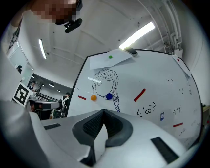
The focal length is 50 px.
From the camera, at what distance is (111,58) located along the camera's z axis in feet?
1.167

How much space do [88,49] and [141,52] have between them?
2.782 m

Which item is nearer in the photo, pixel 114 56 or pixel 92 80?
pixel 92 80

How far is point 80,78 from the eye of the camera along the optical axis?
34.3 cm

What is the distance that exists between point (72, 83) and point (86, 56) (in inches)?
111.79

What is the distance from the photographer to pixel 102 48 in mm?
2144

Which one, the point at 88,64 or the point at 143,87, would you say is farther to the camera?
the point at 88,64

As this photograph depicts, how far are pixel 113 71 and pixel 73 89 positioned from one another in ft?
0.974

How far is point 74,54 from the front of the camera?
2513 millimetres

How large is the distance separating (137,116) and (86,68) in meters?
0.442

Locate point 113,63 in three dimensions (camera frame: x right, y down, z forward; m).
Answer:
(0.059, -0.141, 0.317)

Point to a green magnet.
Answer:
(110,57)

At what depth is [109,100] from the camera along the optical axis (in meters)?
0.216

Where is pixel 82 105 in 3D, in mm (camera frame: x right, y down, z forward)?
(-117, 110, 239)

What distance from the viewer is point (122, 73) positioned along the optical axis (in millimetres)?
265

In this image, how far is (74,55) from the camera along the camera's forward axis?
2.578 metres

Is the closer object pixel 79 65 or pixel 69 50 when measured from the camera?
pixel 69 50

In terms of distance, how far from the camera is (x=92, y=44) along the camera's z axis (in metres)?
1.970
